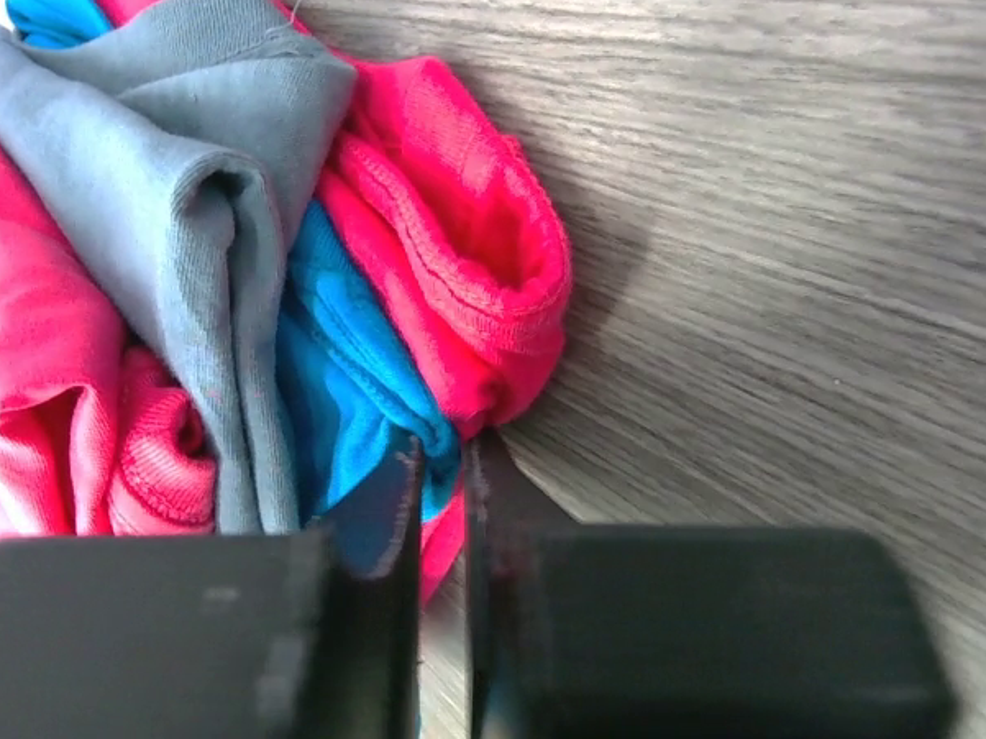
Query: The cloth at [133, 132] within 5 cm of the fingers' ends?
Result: No
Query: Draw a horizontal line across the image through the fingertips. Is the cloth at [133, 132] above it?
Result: Yes
